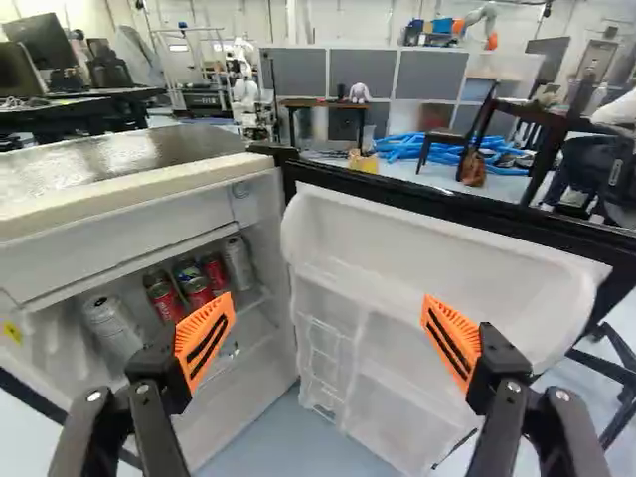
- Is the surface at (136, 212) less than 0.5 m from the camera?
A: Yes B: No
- A
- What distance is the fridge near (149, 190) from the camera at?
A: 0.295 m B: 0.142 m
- A
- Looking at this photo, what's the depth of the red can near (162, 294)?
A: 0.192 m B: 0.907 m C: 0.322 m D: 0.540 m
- D
